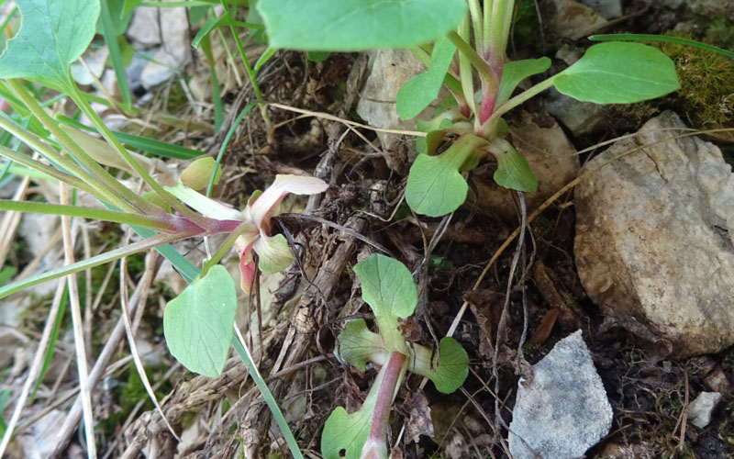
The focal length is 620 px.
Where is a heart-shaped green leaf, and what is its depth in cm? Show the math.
Position in the image: (618, 74)
Opposite edges: (553, 80), (674, 70)
Size in pixels = √((674 - 553)² + (80 - 70)²) = 121 px
Physical size ≈ 3.4 cm
Depth = focal length · physical size / size in pixels = 620 · 3.4 / 121 = 17.4 cm
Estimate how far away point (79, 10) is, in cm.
20.0
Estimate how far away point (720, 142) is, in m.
0.23
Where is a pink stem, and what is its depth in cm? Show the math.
Position in the image: (385, 398)
Opposite edges: (373, 442), (397, 352)
Size in pixels = √((397 - 373)² + (442 - 352)²) = 93 px
Physical size ≈ 3.0 cm
Depth = focal length · physical size / size in pixels = 620 · 3.0 / 93 = 20.0 cm
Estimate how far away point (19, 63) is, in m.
0.20
